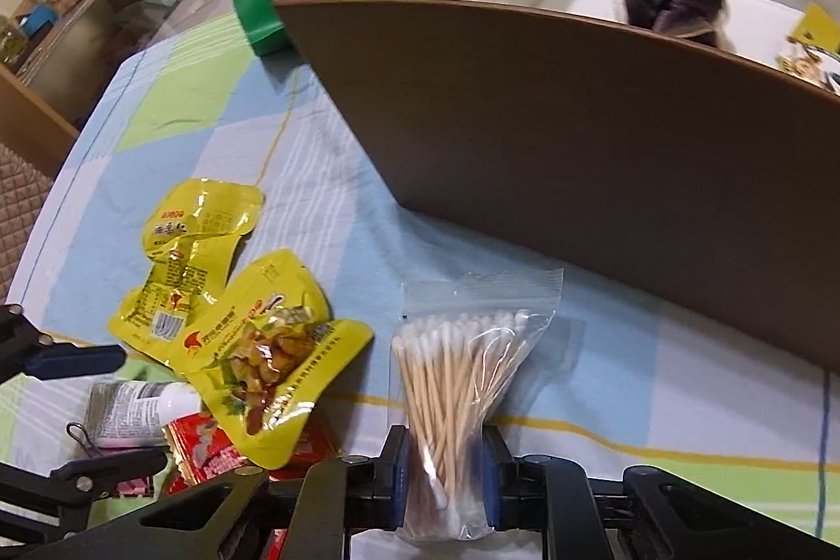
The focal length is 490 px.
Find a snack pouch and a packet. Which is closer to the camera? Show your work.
Snack pouch: at (194, 228), depth: about 24.3 cm
Packet: at (465, 333), depth: about 14.4 cm
Comparison: 14.4 < 24.3
Answer: packet
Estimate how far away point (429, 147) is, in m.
0.158
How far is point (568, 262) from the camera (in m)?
0.187
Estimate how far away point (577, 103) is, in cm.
10.2
